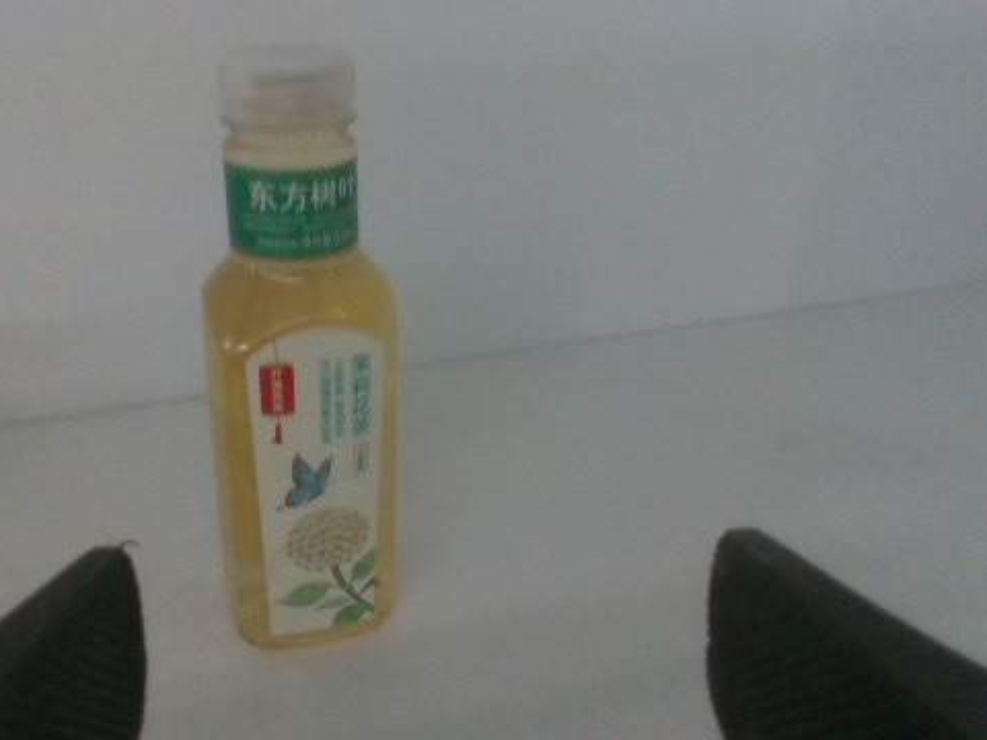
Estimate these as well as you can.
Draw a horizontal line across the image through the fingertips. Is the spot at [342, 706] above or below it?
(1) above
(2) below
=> (2) below
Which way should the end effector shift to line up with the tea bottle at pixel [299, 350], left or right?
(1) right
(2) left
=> (2) left
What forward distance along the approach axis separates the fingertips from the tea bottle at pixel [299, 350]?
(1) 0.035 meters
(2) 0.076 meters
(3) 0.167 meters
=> (3) 0.167 meters
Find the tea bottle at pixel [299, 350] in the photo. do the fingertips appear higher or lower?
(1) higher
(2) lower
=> (2) lower
